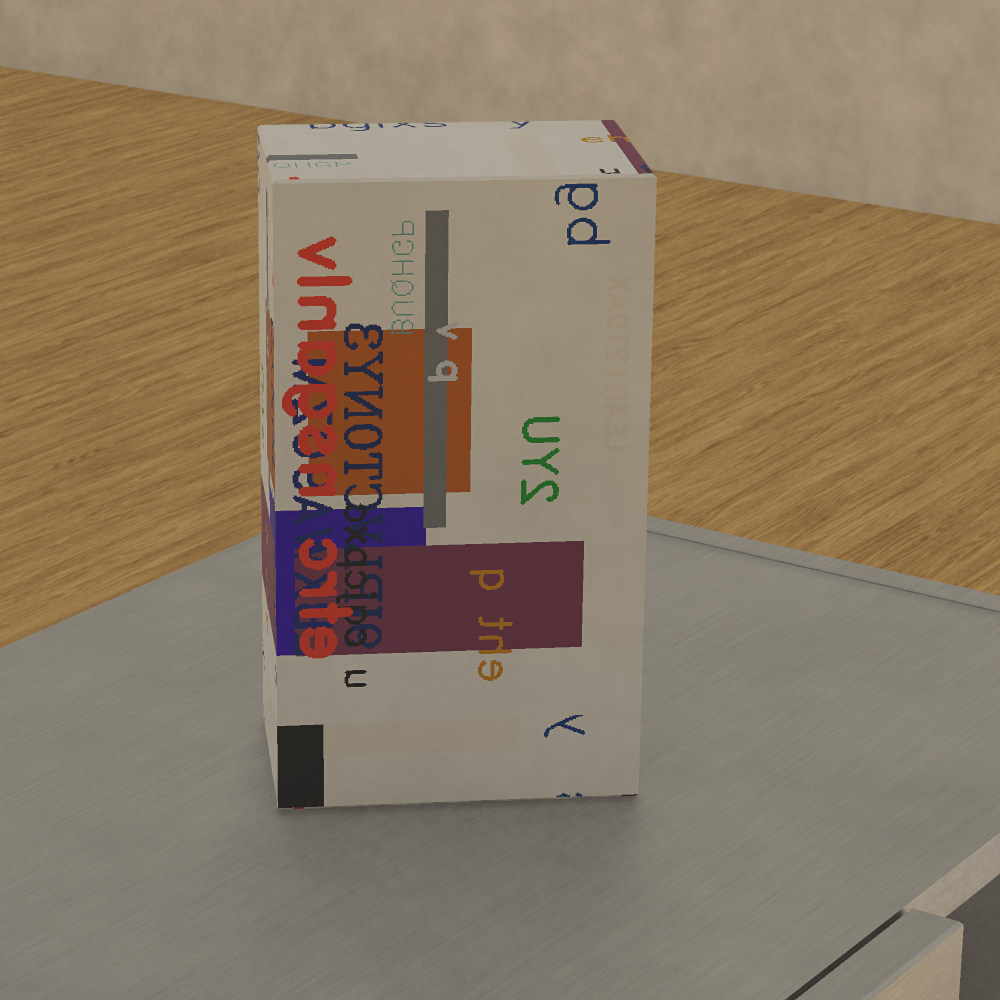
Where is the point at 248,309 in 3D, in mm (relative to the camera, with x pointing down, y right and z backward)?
(-208, -275, -3642)

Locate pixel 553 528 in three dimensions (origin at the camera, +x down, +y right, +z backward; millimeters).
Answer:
(7, 13, -824)

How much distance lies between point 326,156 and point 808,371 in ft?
8.730

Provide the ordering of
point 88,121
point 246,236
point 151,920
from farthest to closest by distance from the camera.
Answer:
point 88,121 → point 246,236 → point 151,920

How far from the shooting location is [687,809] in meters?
0.844

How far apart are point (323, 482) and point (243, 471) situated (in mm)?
2308

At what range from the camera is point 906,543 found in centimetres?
294.7

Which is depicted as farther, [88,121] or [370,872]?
[88,121]

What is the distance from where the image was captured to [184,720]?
35.21 inches

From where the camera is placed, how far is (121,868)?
31.75 inches

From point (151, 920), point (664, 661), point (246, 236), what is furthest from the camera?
point (246, 236)

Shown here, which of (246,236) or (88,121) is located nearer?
(246,236)

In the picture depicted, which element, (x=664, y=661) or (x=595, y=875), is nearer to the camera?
(x=595, y=875)

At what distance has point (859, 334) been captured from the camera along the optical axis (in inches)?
140.98

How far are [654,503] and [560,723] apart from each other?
7.231 ft

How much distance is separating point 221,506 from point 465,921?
7.382ft

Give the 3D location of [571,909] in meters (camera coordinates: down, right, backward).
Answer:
(0.097, 0.017, -0.788)

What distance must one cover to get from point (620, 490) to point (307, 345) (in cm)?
8.7

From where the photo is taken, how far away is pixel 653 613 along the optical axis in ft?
3.201

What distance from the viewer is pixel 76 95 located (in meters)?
4.681

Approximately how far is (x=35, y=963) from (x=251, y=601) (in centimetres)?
23.7

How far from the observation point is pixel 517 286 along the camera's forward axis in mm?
803

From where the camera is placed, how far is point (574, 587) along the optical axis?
32.67 inches
